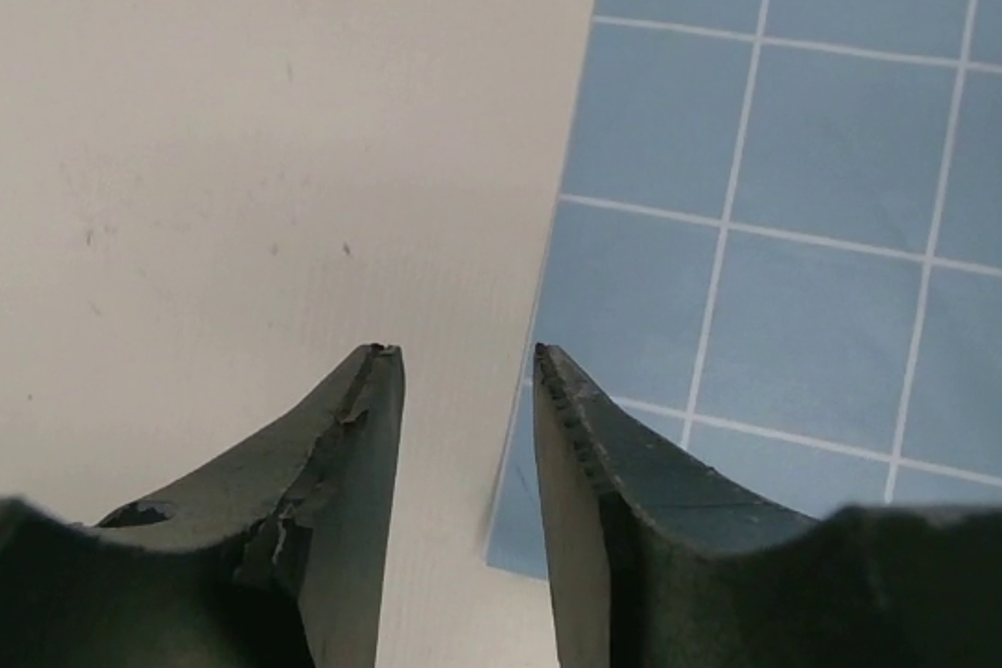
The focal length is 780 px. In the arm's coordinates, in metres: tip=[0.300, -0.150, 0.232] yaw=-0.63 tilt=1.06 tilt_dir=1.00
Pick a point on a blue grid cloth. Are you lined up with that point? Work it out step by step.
Blue grid cloth: pixel (894, 270)
Spot straight below the gripper: (533, 358)
Error right in the picture: about 0.152 m
Error up in the picture: about 0.036 m
Picture right, in the arm's axes = (cos(yaw), sin(yaw)) = (cos(-0.63), sin(-0.63)) = (0.808, -0.589)
Picture up, in the arm's axes = (-sin(yaw), cos(yaw)) = (0.589, 0.808)
Move = error right * picture right + error up * picture up = 0.152 * (0.808, -0.589) + 0.036 * (0.589, 0.808) = (0.144, -0.060) m
New position = tip + move = (0.300, -0.150) + (0.144, -0.060) = (0.444, -0.210) m
Distance to move = sqrt(0.144^2 + (-0.060)^2) = 0.156 m
Lined up (within 0.02 m)? 0.156 >= 0.02, so no
